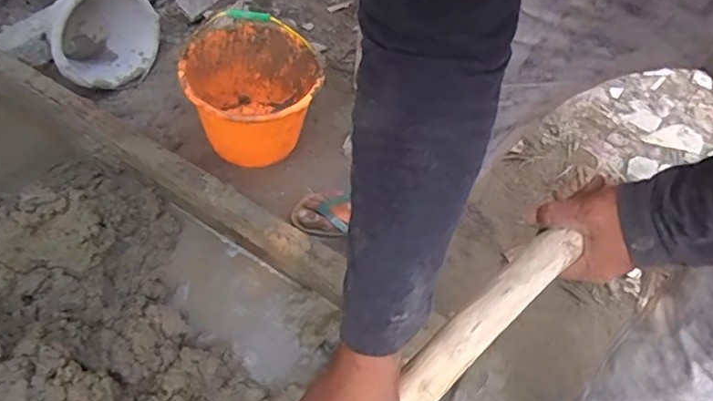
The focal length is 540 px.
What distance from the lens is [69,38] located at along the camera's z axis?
131.8cm

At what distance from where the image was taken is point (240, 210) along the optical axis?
3.263ft

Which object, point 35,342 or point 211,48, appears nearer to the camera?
point 35,342

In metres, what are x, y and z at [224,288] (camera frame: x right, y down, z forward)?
(-0.237, 0.155, 0.976)

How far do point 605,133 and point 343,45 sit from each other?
29.62 inches

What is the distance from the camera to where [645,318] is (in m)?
0.681

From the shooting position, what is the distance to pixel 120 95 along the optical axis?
1.311 m

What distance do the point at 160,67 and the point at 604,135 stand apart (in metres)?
1.171

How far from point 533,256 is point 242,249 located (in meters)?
0.671

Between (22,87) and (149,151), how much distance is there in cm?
35.9

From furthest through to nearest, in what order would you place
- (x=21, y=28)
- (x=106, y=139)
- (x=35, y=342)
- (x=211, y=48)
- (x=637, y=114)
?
(x=637, y=114)
(x=21, y=28)
(x=211, y=48)
(x=106, y=139)
(x=35, y=342)

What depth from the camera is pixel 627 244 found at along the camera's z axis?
453 millimetres

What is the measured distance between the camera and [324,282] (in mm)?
955

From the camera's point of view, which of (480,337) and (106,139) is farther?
(106,139)

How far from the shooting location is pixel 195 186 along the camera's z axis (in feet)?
3.282

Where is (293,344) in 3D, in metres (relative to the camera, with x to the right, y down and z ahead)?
(-0.107, 0.238, 0.923)

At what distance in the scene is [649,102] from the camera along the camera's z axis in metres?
1.518

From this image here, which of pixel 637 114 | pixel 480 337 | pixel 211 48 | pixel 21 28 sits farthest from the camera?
pixel 637 114

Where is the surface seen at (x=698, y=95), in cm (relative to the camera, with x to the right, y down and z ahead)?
(96.2, -29.9, 153.6)

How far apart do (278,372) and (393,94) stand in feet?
2.124

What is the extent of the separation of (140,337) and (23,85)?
66.3cm

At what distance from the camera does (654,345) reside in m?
0.660

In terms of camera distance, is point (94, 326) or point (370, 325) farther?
point (94, 326)
